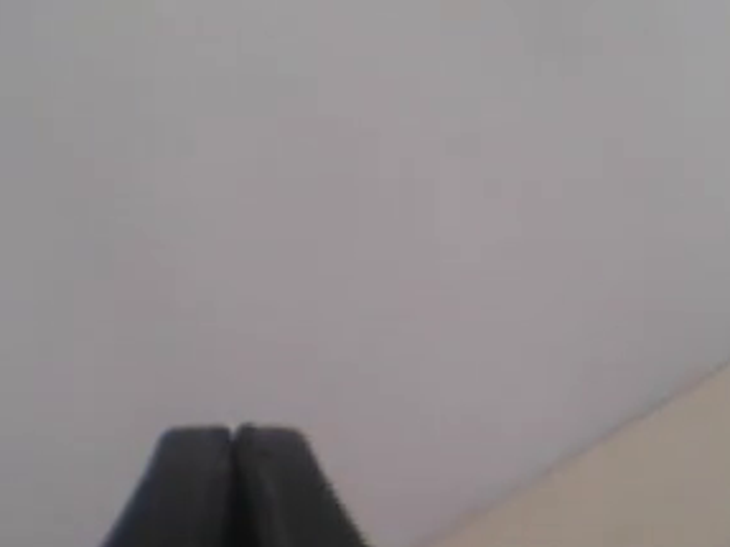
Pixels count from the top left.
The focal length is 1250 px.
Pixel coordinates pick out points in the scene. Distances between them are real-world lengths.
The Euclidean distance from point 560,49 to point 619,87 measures 2 inches.
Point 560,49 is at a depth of 30 inches.
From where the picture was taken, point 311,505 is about 4 inches away.
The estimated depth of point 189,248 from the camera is 29 inches.
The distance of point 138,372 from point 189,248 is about 3 inches.
